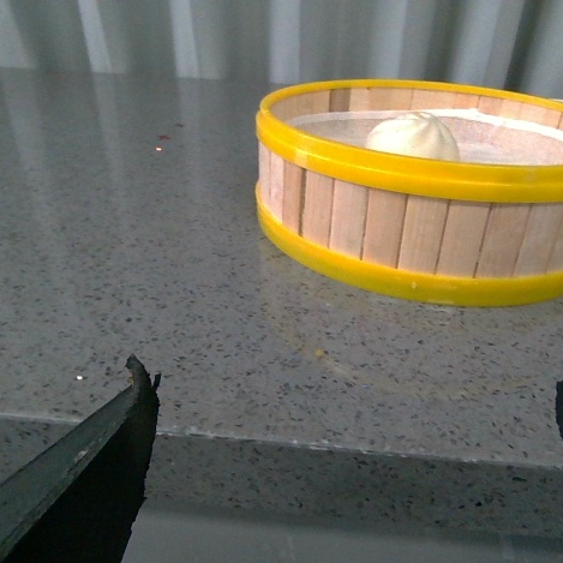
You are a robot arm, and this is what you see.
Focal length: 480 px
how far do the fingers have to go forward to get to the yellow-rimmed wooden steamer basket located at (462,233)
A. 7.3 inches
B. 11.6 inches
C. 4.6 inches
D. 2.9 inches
C. 4.6 inches
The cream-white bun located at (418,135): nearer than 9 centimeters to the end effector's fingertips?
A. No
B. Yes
A. No
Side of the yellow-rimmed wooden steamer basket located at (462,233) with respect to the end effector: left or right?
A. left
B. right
B. right
